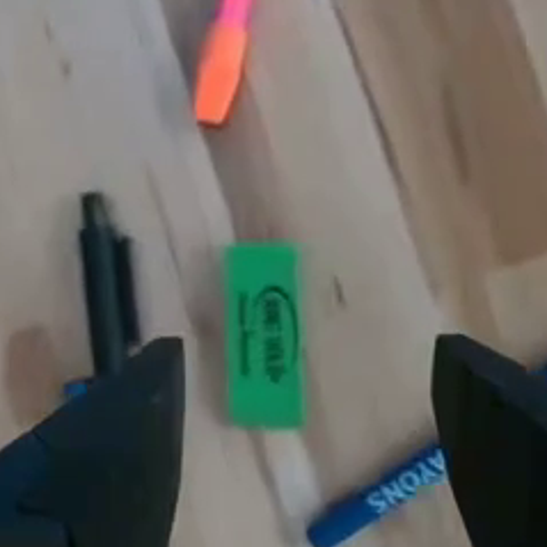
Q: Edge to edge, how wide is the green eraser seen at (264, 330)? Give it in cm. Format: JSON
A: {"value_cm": 2.0}
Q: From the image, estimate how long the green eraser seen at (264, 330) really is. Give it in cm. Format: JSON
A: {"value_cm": 4.9}
